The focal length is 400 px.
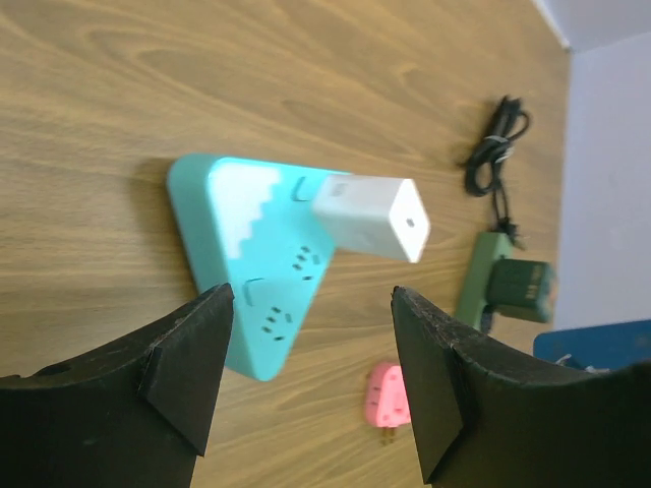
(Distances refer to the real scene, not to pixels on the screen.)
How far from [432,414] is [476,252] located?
424mm

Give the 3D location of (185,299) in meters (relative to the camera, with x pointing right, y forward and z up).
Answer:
(-0.083, 0.230, -0.029)

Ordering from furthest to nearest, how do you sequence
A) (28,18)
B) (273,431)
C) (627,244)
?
1. (627,244)
2. (273,431)
3. (28,18)

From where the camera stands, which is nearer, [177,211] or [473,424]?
[473,424]

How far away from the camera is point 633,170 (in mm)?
714

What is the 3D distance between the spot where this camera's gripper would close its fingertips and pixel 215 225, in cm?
6.8

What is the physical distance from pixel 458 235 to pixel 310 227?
0.272 meters

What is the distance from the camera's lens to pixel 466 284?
0.478 m

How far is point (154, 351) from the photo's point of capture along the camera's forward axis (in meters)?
0.086

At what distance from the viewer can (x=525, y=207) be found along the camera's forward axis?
0.625m

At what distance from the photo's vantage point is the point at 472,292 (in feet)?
1.534

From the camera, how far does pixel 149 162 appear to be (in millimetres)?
211

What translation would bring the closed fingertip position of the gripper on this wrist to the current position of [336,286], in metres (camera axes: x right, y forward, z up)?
(0.012, 0.171, -0.013)

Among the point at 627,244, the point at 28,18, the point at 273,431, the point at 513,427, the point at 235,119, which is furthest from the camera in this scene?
the point at 627,244

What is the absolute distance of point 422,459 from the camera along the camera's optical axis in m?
0.110

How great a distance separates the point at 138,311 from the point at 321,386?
0.160 m

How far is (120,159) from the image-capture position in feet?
0.661

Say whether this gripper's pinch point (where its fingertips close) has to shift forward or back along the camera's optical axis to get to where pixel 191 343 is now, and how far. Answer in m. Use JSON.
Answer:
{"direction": "back", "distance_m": 0.042}

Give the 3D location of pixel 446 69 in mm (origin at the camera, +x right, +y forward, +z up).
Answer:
(128, 430, 196)

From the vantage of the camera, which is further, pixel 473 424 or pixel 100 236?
pixel 100 236

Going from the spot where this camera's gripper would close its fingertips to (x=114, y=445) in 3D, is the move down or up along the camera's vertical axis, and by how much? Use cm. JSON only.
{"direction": "down", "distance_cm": 1.8}

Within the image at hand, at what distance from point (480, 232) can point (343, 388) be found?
0.938 feet

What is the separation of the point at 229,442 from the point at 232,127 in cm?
20.1

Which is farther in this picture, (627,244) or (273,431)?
(627,244)

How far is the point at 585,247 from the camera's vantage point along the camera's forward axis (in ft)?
2.477

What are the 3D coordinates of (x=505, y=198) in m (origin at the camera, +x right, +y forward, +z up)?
(0.222, 0.498, 0.064)

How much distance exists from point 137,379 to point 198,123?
186mm
